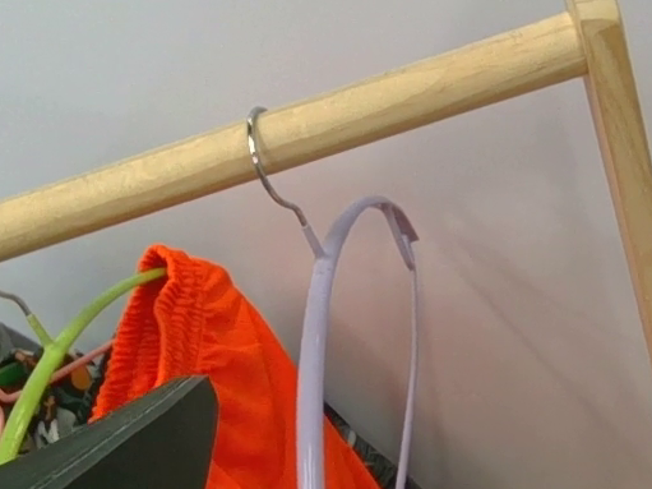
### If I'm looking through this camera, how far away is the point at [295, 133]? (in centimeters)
approximately 38.0 centimeters

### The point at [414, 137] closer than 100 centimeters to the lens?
yes

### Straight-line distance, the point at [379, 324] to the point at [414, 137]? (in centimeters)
approximately 17.6 centimeters

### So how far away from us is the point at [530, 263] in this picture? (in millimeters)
approximately 678 millimeters

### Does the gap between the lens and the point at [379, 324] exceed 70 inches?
no

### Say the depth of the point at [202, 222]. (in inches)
approximately 27.2 inches

